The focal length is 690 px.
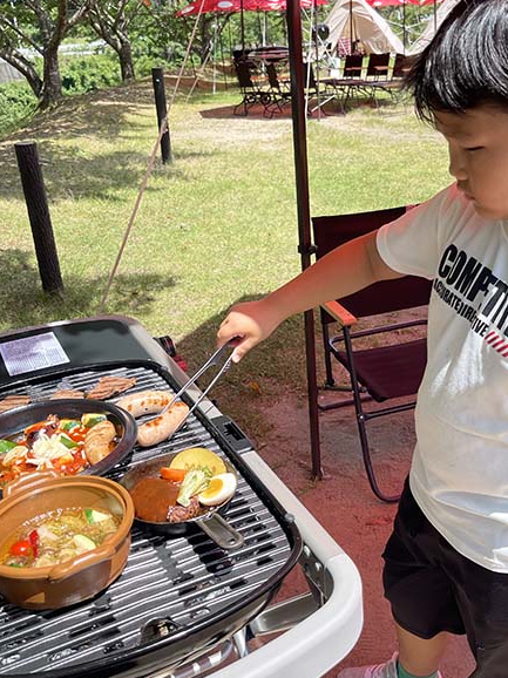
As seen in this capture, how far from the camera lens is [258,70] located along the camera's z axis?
1519cm

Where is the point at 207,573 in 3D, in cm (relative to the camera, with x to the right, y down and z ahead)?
(-8, 39, 115)

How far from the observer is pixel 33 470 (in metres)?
1.40

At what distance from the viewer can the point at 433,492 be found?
4.51 feet

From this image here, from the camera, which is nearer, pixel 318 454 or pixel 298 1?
pixel 298 1

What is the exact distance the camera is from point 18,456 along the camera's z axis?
144 cm

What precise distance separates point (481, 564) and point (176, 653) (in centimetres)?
62

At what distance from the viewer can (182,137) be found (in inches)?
455

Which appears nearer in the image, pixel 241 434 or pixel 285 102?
pixel 241 434

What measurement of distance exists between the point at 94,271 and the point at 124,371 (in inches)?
166

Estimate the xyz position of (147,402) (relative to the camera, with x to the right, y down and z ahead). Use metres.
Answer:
(-0.24, 0.15, 1.59)

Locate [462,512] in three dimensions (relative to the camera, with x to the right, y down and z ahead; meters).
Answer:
(0.41, 0.34, 1.32)

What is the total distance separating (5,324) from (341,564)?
13.6 ft

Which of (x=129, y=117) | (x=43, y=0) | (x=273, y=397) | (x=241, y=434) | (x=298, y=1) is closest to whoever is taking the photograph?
(x=241, y=434)

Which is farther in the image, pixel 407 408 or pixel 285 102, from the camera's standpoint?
pixel 285 102

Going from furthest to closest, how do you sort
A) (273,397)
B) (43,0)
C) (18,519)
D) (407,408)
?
1. (43,0)
2. (273,397)
3. (407,408)
4. (18,519)

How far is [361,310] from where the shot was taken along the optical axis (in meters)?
3.19

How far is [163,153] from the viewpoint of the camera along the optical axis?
9.62 m

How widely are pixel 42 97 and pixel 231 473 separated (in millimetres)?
15888

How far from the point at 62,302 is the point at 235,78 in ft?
60.6

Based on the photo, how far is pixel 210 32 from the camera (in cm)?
2387

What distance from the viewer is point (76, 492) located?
49.8 inches

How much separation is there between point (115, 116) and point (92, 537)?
13.2m
